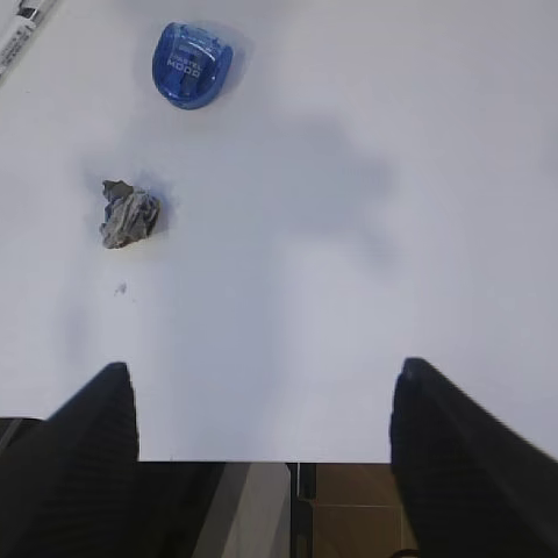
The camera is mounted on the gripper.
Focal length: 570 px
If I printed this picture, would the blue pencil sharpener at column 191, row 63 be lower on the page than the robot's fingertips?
no

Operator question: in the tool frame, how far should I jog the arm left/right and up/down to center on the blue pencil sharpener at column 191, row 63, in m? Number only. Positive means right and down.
[-0.030, -0.043]

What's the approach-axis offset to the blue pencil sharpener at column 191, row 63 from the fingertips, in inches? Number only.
8.1

